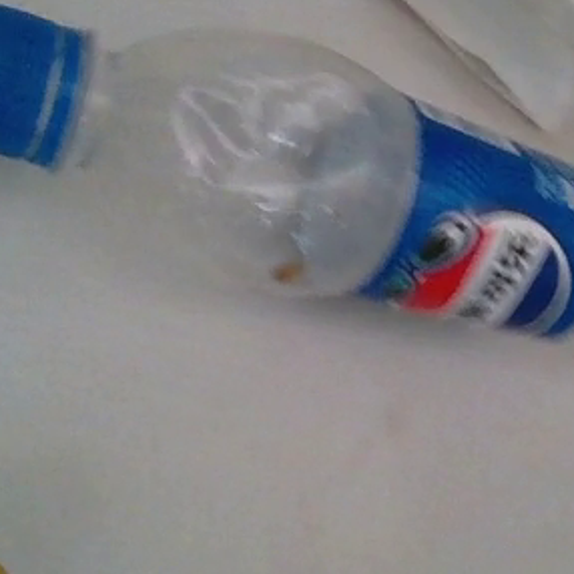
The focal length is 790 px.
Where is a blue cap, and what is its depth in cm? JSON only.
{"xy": [27, 73], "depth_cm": 15.5}
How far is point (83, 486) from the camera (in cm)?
19.4
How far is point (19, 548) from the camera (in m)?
0.18
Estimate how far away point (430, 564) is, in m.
0.25
